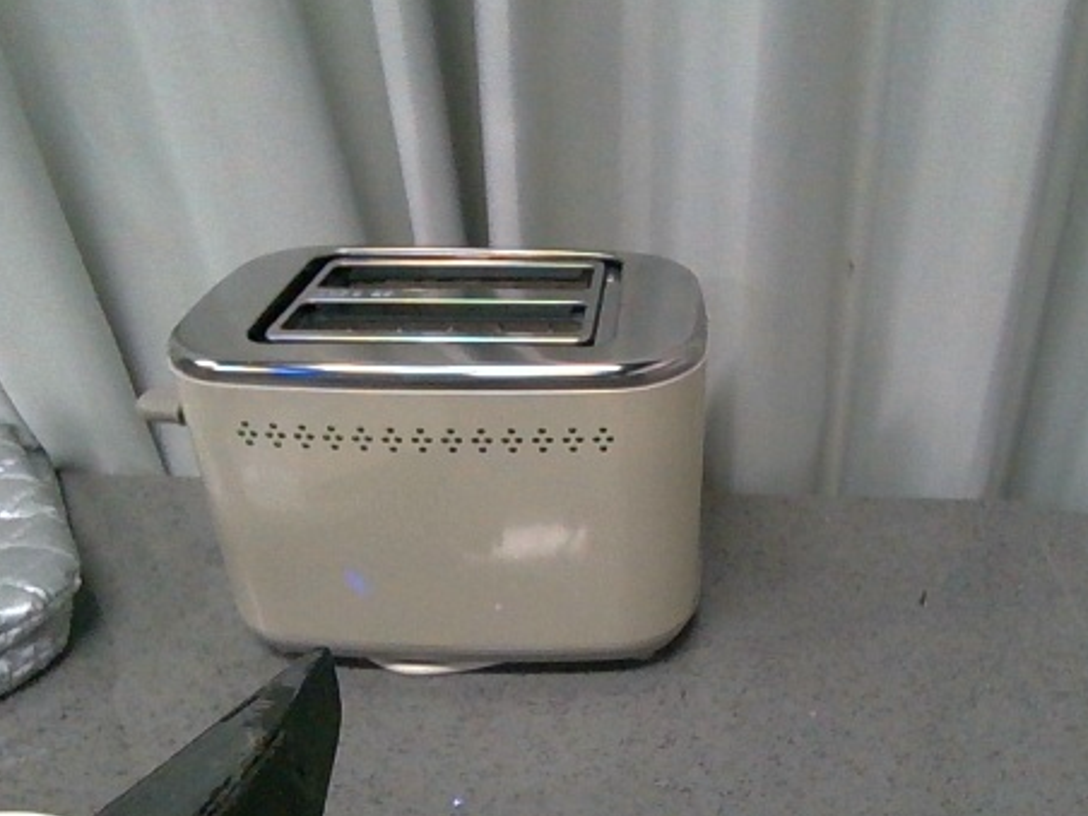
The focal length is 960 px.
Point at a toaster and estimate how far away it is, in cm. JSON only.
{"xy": [448, 441], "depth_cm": 42.3}
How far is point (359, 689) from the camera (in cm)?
49.8
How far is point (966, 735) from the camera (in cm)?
46.7
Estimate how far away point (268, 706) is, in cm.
8.6
